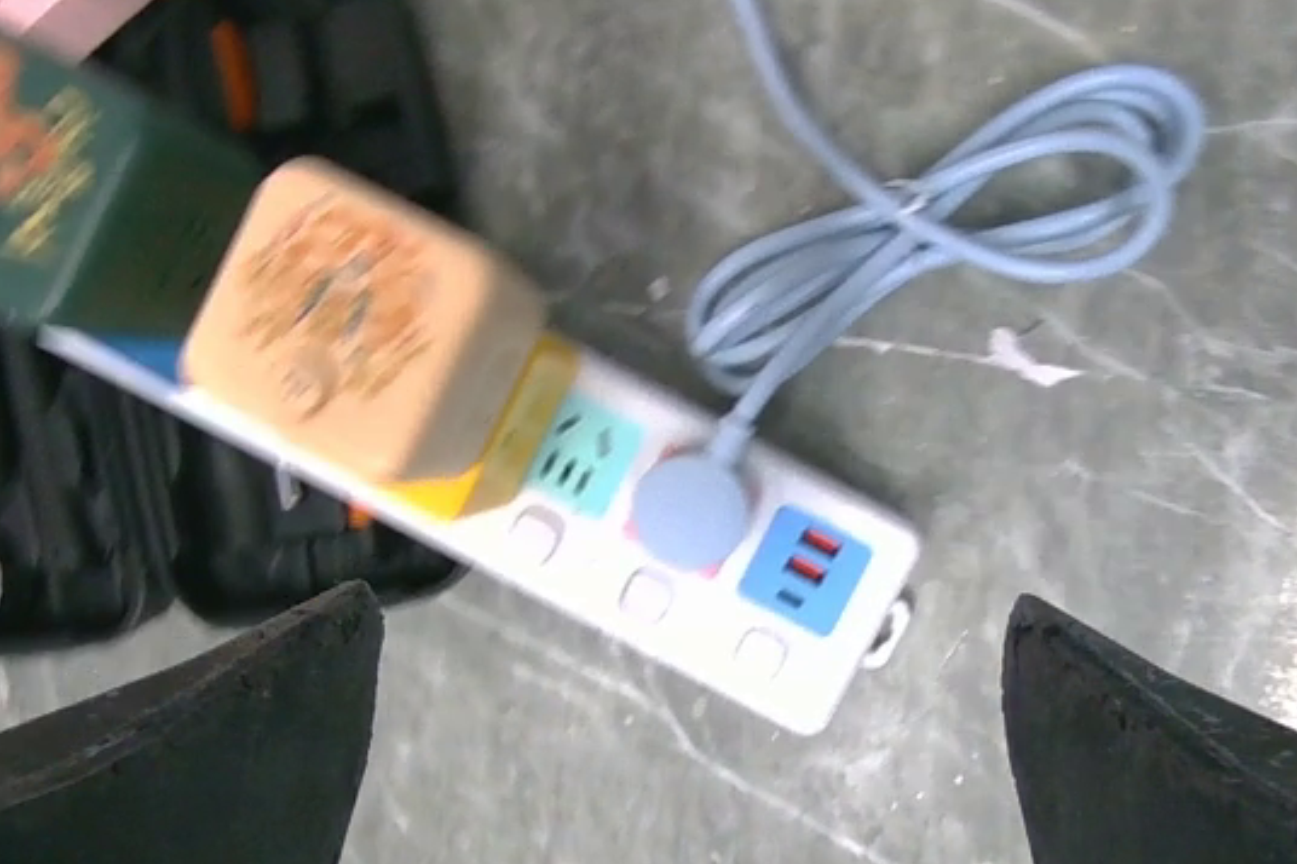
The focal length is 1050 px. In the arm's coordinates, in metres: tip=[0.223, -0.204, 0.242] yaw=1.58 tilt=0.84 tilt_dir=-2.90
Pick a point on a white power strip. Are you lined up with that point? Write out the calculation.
White power strip: at (768, 628)
Where the gripper would land if lowered vertically: (871, 500)
Gap right in the picture ≈ -0.031 m
Gap up in the picture ≈ -0.042 m
Picture right, in the arm's axes = (cos(yaw), sin(yaw)) = (cos(1.58), sin(1.58)) = (-0.009, 1.000)
Picture up, in the arm's axes = (-sin(yaw), cos(yaw)) = (-1.000, -0.009)
Move = gap right × picture right + gap up × picture up = -0.031 × (-0.009, 1.000) + (-0.042) × (-1.000, -0.009) = (0.042, -0.031) m
Goal = tip + move = (0.223, -0.204) + (0.042, -0.031) = (0.265, -0.235) m
Distance to move = √(0.042² + (-0.031)²) = 0.052 m
Lined up (within 0.02 m)? 0.052 ≥ 0.02, so no
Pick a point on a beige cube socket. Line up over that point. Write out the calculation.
Beige cube socket: at (369, 325)
Where the gripper would land if lowered vertically: (871, 500)
Gap right in the picture ≈ -0.088 m
Gap up in the picture ≈ 0.046 m
Picture right, in the arm's axes = (cos(yaw), sin(yaw)) = (cos(1.58), sin(1.58)) = (-0.009, 1.000)
Picture up, in the arm's axes = (-sin(yaw), cos(yaw)) = (-1.000, -0.009)
Move = gap right × picture right + gap up × picture up = -0.088 × (-0.009, 1.000) + 0.046 × (-1.000, -0.009) = (-0.045, -0.088) m
Goal = tip + move = (0.223, -0.204) + (-0.045, -0.088) = (0.178, -0.292) m
Distance to move = √((-0.045)² + (-0.088)²) = 0.099 m
Lined up before the move (within 0.02 m)? 0.099 ≥ 0.02, so no
